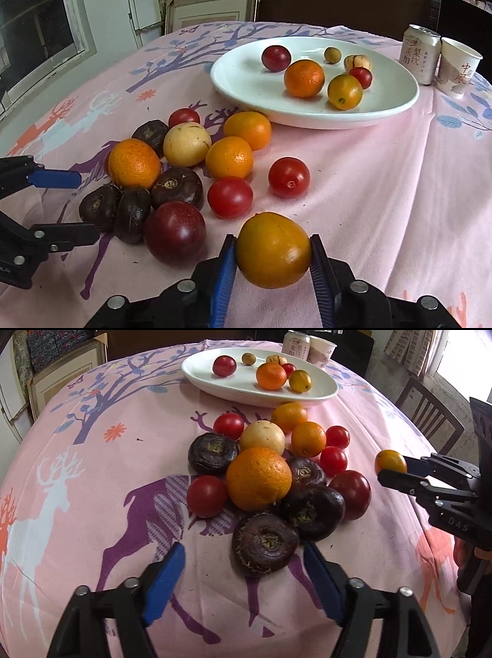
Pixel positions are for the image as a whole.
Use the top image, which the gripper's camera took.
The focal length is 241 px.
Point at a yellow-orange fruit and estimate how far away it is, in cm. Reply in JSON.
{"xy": [272, 250], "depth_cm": 9.9}
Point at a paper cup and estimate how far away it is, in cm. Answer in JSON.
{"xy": [459, 73], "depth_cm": 24.9}
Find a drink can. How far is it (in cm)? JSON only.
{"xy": [423, 58], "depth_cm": 27.5}
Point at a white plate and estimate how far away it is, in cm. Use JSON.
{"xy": [311, 118], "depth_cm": 18.6}
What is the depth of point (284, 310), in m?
0.122
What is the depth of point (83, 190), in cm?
18.9
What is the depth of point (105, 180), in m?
0.198
